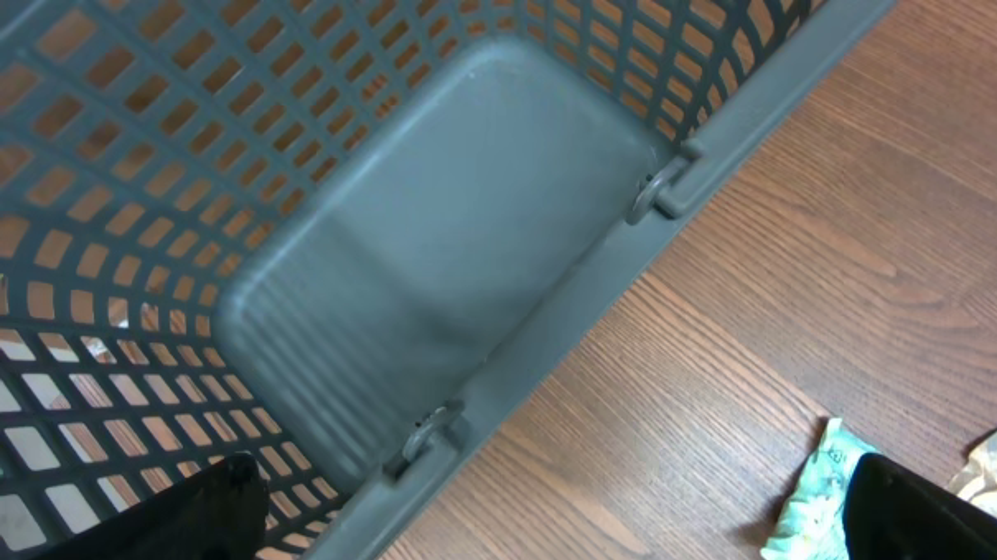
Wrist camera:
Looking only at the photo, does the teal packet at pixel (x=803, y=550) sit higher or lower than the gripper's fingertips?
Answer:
lower
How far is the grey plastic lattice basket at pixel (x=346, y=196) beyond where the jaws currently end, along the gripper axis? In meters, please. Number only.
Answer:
0.370
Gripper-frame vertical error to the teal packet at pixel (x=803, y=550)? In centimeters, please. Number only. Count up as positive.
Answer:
-22.6
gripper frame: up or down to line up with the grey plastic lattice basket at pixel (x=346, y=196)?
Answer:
down
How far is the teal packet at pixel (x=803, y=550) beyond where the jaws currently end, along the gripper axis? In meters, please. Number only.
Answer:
0.166
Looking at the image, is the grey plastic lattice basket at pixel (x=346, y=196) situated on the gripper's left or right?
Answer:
left
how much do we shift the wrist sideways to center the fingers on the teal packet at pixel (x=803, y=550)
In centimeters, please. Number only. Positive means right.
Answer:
+17.7
